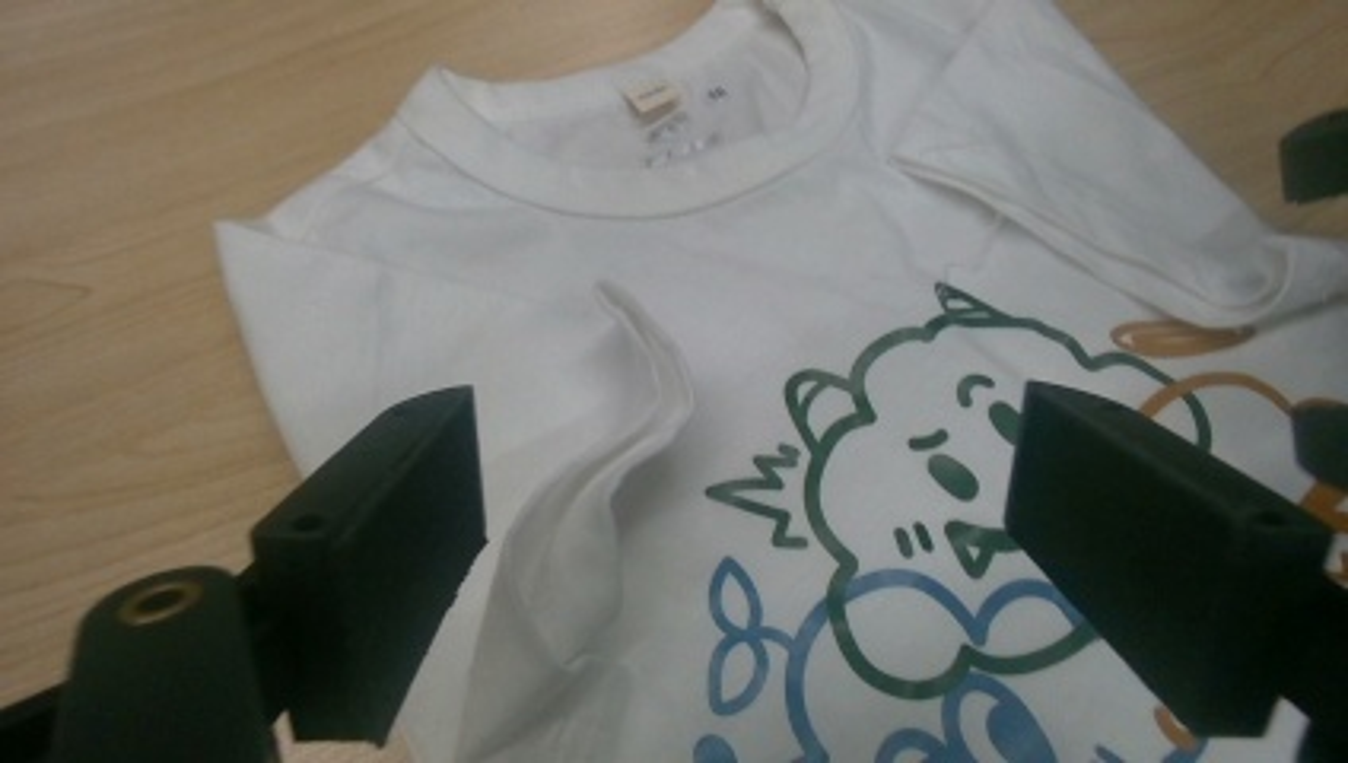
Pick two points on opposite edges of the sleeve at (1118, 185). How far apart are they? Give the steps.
Physical size ≈ 13.4 cm
Endpoints: (948, 65), (1297, 310)
Size in the image = √((1297 − 948)² + (310 − 65)²) = 426 px
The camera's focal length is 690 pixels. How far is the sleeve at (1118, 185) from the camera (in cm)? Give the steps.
Distance from the camera = focal length × physical size / size in the image = 690 × 13.4 / 426 = 21.7 cm
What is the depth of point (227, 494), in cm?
15.6
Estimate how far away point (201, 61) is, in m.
0.21
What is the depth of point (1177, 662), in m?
0.07
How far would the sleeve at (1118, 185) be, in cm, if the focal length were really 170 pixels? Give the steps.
Distance from the camera = focal length × physical size / size in the image = 170 × 13.4 / 426 = 5.3 cm
